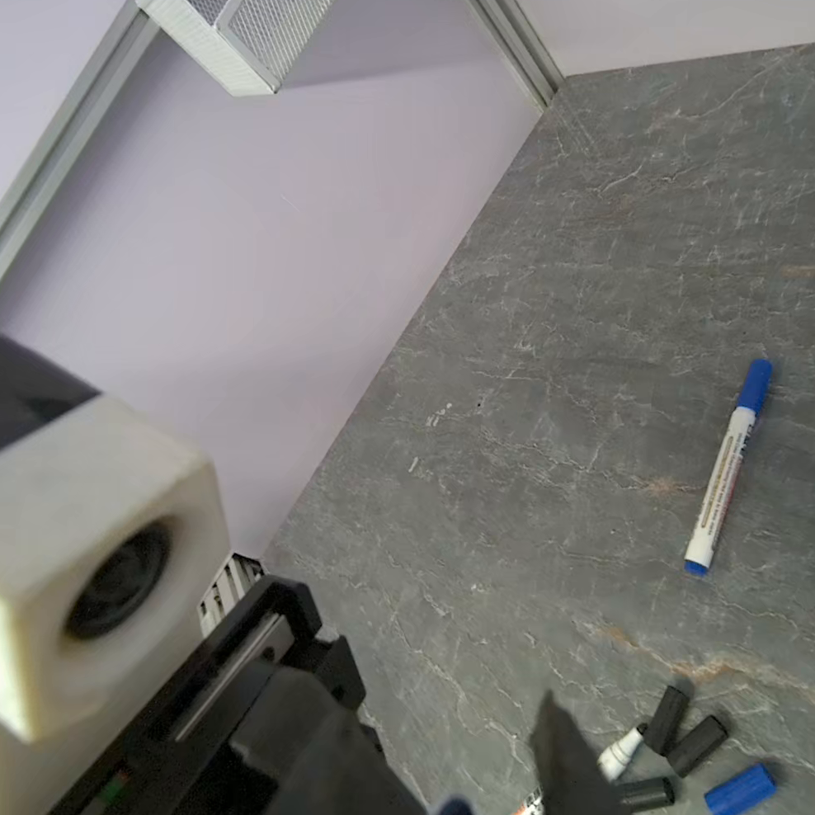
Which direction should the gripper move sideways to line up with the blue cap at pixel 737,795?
Right.
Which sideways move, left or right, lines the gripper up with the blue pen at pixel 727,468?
Right.
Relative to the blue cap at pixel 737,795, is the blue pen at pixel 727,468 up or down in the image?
Up.
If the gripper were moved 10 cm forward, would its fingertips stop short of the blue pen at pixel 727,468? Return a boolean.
True
